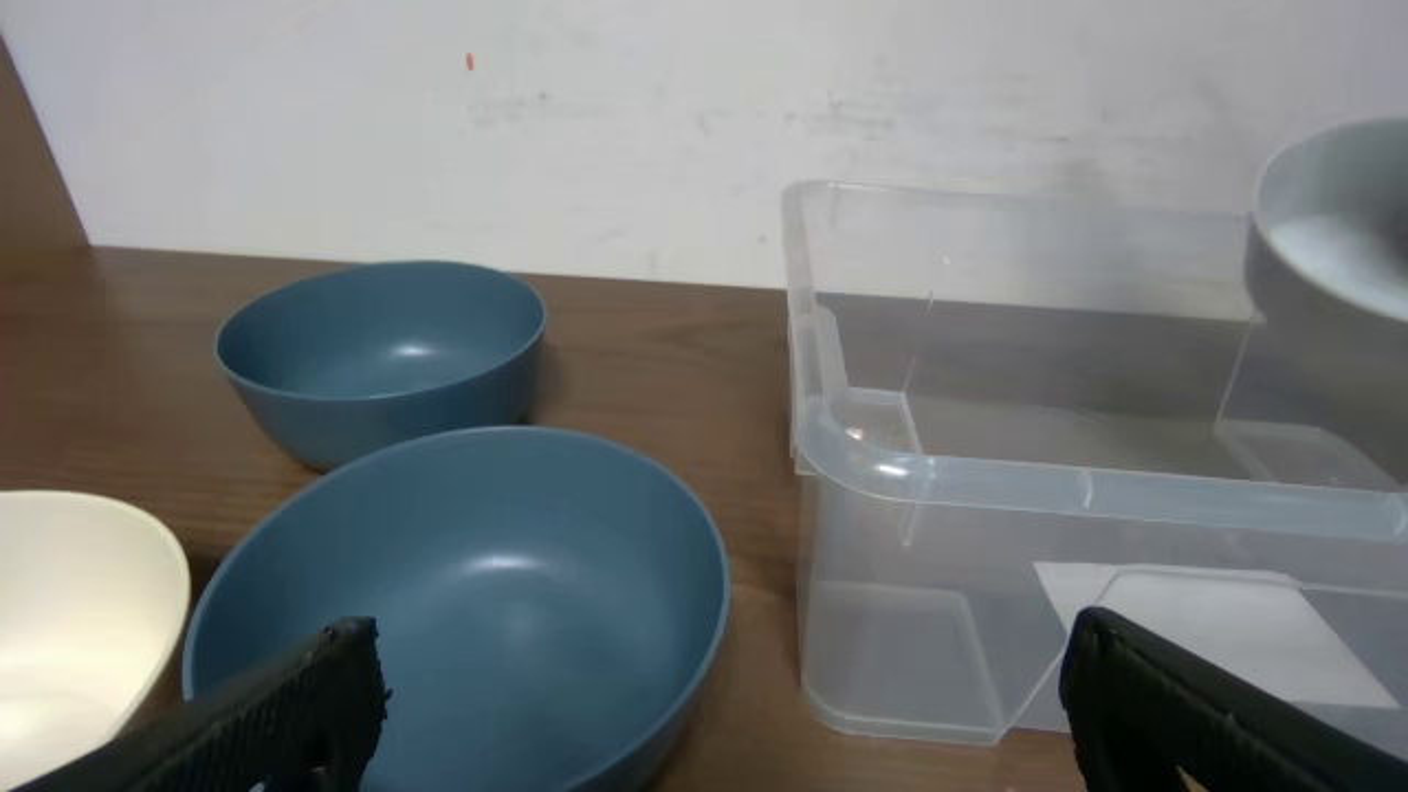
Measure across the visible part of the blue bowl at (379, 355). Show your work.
True size ≈ 15.6 cm
Edges: (240, 394), (545, 316)
Apparent size = √((545 − 240)² + (394 − 316)²) = 315 px
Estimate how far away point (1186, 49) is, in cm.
50.2
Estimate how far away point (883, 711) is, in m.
0.27
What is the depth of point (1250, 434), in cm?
44.9
